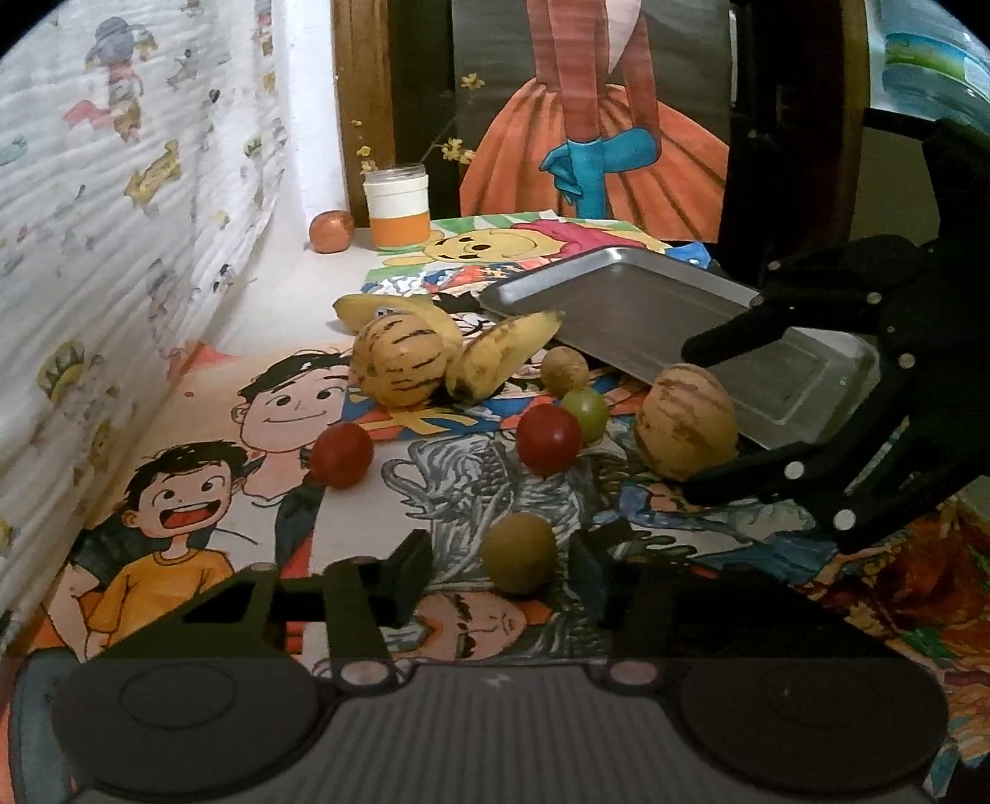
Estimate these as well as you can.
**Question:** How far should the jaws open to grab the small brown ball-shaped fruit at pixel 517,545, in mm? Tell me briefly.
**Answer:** Around 27 mm across.

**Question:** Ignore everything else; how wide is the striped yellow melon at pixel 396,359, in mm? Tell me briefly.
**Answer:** About 51 mm.

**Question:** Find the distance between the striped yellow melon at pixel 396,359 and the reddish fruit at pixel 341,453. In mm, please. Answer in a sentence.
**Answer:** I get 58 mm.

